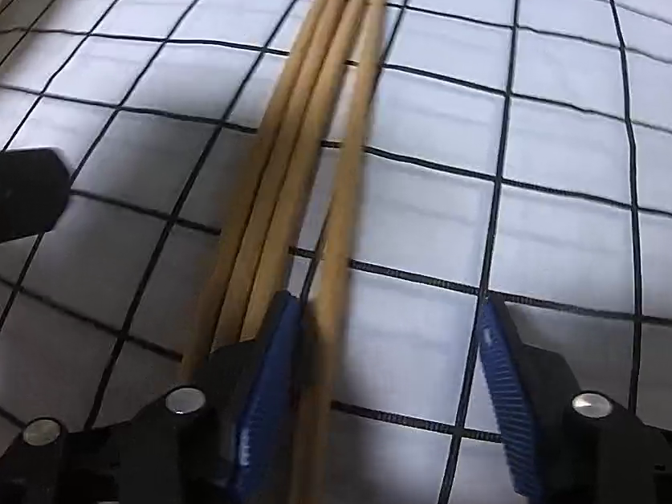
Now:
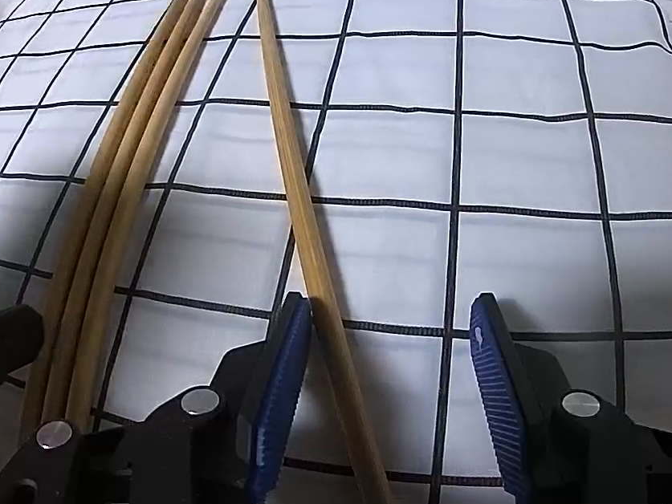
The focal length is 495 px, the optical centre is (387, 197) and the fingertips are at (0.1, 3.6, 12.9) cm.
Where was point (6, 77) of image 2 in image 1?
[117, 5]
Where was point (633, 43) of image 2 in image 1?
out of view
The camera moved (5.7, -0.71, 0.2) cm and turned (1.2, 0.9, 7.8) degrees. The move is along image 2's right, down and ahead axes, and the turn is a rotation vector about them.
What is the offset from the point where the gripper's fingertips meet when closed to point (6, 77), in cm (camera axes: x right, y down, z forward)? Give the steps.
Same point in image 1: (117, 5)
Lens distortion: too large to triangulate
Depth ≈ 20.0 cm
Right of the camera ≈ -20.3 cm
Down from the camera ≈ -6.4 cm
Offset = (right, down, depth) − fingertips = (-20.3, -6.4, 20.0) − (0.1, 3.6, 12.9) = (-20.4, -10.0, 7.1) cm
Would the fingertips close on that exact spot? no
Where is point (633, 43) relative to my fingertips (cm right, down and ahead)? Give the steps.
Same point in image 1: out of view, so can't triangulate
Depth ≈ 17.8 cm
Right of the camera ≈ 10.1 cm
Down from the camera ≈ -6.3 cm
Offset = (right, down, depth) − fingertips = (10.1, -6.3, 17.8) − (0.1, 3.6, 12.9) = (10.0, -9.9, 4.9) cm
Would the fingertips close on that exact spot? no
